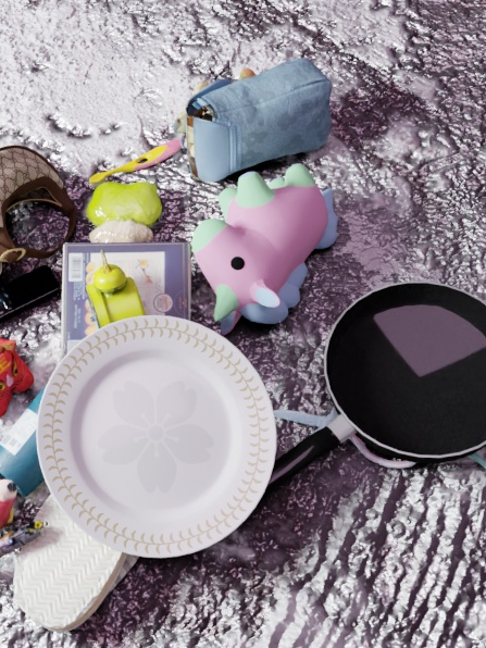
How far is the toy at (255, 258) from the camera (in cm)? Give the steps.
Edges: (257, 172), (258, 323)
Real size ≈ 17.3 cm
Size in the image = √((258 - 257)² + (323 - 172)²) = 151 px
Focal length ≈ 1000 px
Depth = focal length · real size / size in the image = 1000 · 17.3 / 151 = 114.6 cm
